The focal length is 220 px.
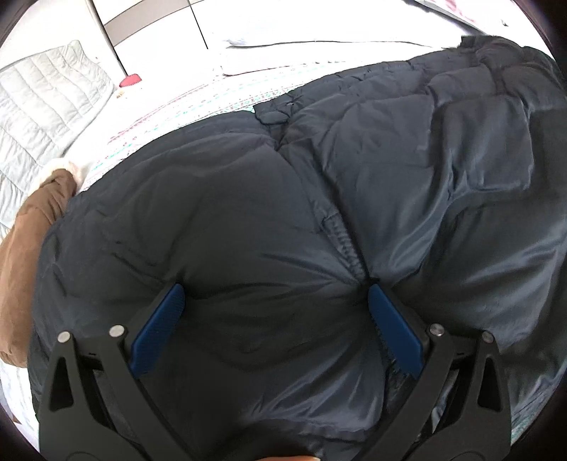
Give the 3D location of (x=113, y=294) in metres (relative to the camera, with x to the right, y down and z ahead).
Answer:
(-0.115, 0.049, 0.117)

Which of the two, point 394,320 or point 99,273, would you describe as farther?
point 99,273

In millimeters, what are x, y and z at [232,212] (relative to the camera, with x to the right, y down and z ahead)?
(-24, -8, 123)

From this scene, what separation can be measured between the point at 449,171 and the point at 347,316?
0.120 metres

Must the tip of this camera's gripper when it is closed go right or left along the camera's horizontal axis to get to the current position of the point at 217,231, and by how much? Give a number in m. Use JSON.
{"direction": "left", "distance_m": 0.032}

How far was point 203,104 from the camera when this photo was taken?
14.35 inches

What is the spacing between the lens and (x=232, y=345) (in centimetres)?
10.3

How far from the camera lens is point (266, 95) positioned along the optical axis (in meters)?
0.307

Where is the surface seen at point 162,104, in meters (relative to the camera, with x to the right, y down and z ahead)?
(-0.313, -0.338, 0.473)

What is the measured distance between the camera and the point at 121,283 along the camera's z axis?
12.2cm

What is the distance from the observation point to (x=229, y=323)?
0.350 ft

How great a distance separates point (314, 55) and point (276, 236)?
1.414ft

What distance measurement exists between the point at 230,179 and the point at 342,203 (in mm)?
70

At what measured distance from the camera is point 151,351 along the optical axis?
67 millimetres

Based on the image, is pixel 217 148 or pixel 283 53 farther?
pixel 283 53

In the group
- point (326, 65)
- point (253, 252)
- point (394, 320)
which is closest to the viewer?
point (394, 320)

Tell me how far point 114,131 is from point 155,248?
2.062 feet

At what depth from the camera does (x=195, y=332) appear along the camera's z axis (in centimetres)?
10.7

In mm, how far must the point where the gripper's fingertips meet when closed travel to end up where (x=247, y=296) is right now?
26

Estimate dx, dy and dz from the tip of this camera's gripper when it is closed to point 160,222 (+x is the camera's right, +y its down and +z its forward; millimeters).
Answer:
(-77, -37, 2)

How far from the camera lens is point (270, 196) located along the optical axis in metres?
0.126

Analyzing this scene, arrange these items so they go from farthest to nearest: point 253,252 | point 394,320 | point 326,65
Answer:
point 326,65, point 253,252, point 394,320

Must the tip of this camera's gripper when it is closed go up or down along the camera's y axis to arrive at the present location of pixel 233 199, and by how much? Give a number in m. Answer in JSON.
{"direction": "up", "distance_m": 0.050}

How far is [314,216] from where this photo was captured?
12.5cm

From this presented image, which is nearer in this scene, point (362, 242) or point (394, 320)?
point (394, 320)

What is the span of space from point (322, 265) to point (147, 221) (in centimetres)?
12.0

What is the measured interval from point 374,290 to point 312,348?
4.4 centimetres
